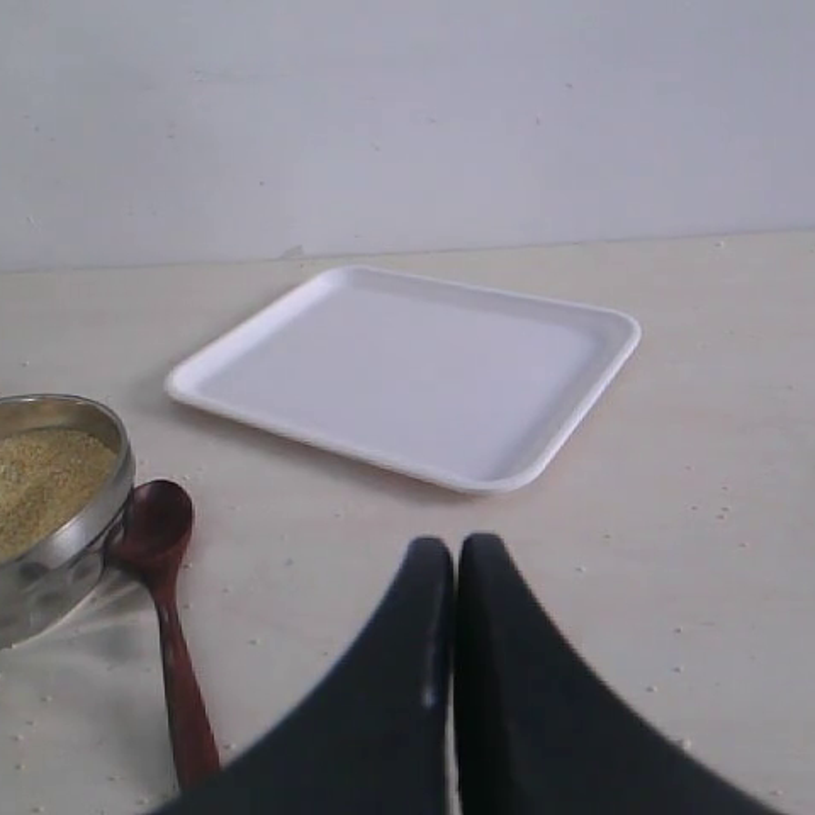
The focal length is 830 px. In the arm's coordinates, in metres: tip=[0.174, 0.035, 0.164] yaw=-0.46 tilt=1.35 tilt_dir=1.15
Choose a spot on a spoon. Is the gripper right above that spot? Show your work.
Spoon: pixel (148, 552)
Going straight down, the gripper lands: below the picture
Offset right in the picture ~ -0.165 m
Offset up in the picture ~ 0.198 m
Picture right, in the arm's axes = (cos(yaw), sin(yaw)) = (cos(-0.46), sin(-0.46)) = (0.896, -0.444)
Picture up, in the arm's axes = (-sin(yaw), cos(yaw)) = (0.444, 0.896)
Move = offset right * picture right + offset up * picture up = -0.165 * (0.896, -0.444) + 0.198 * (0.444, 0.896) = (-0.060, 0.251) m
Target = tip + move = (0.174, 0.035) + (-0.060, 0.251) = (0.114, 0.286) m
Length of the move = sqrt((-0.060)**2 + 0.251**2) = 0.258 m
Lined up (within 0.02 m)? 0.258 >= 0.02, so no
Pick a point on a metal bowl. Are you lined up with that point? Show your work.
Metal bowl: pixel (5, 603)
Going straight down, the gripper lands: below the picture
Offset right in the picture ~ -0.194 m
Offset up in the picture ~ 0.145 m
Picture right, in the arm's axes = (cos(yaw), sin(yaw)) = (cos(-0.46), sin(-0.46)) = (0.896, -0.444)
Picture up, in the arm's axes = (-sin(yaw), cos(yaw)) = (0.444, 0.896)
Move = offset right * picture right + offset up * picture up = -0.194 * (0.896, -0.444) + 0.145 * (0.444, 0.896) = (-0.109, 0.216) m
Target = tip + move = (0.174, 0.035) + (-0.109, 0.216) = (0.065, 0.251) m
Length of the move = sqrt((-0.109)**2 + 0.216**2) = 0.242 m
Lined up (within 0.02 m)? 0.242 >= 0.02, so no
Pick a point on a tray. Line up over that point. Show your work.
Tray: pixel (454, 386)
Going straight down, the gripper lands: below the picture
Offset right in the picture ~ -0.025 m
Offset up in the picture ~ 0.339 m
Picture right, in the arm's axes = (cos(yaw), sin(yaw)) = (cos(-0.46), sin(-0.46)) = (0.896, -0.444)
Picture up, in the arm's axes = (-sin(yaw), cos(yaw)) = (0.444, 0.896)
Move = offset right * picture right + offset up * picture up = -0.025 * (0.896, -0.444) + 0.339 * (0.444, 0.896) = (0.128, 0.315) m
Target = tip + move = (0.174, 0.035) + (0.128, 0.315) = (0.302, 0.350) m
Length of the move = sqrt(0.128**2 + 0.315**2) = 0.340 m
Lined up already (within 0.02 m)? 0.340 >= 0.02, so no
